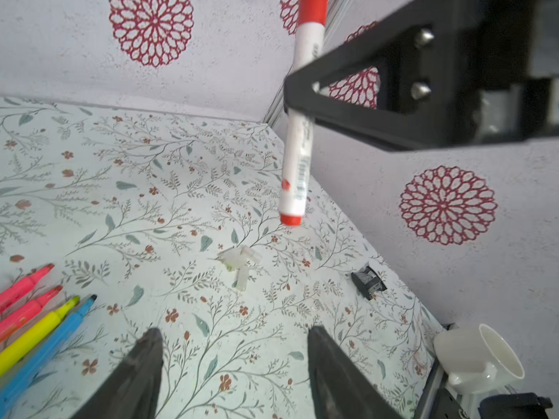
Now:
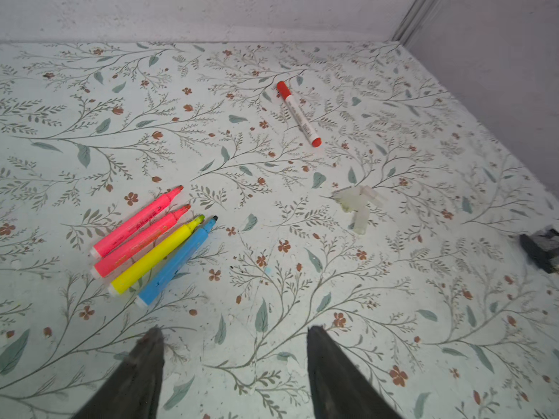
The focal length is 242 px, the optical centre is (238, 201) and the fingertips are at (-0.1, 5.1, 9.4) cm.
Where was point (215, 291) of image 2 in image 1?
[89, 387]
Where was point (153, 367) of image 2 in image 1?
out of view
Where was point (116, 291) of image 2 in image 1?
out of view
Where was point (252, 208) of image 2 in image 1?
[138, 279]
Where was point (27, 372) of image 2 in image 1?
out of view
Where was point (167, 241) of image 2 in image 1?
[25, 336]
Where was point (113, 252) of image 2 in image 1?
out of view
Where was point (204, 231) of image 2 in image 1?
[79, 315]
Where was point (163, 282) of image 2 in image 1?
[13, 394]
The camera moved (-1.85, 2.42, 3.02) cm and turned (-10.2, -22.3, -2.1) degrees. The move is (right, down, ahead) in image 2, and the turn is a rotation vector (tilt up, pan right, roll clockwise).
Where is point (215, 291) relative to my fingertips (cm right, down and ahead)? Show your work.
Match in image 1: (89, 387)
Lens distortion: small, but non-square pixels can throw off triangulation
Depth ≈ 26.3 cm
Right of the camera ≈ -2.5 cm
Down from the camera ≈ 9.1 cm
Offset = (right, down, depth) - fingertips = (-2.5, 9.1, 26.3) - (-0.1, 5.1, 9.4) = (-2.4, 4.0, 16.9) cm
Between the fingers? no
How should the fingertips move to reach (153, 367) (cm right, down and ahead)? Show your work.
Match in image 1: out of view, so can't triangulate
Depth ≈ 7.9 cm
Right of the camera ≈ -2.7 cm
Down from the camera ≈ 5.1 cm
Offset = (right, down, depth) - fingertips = (-2.7, 5.1, 7.9) - (-0.1, 5.1, 9.4) = (-2.6, 0.0, -1.5) cm
Between the fingers? maybe
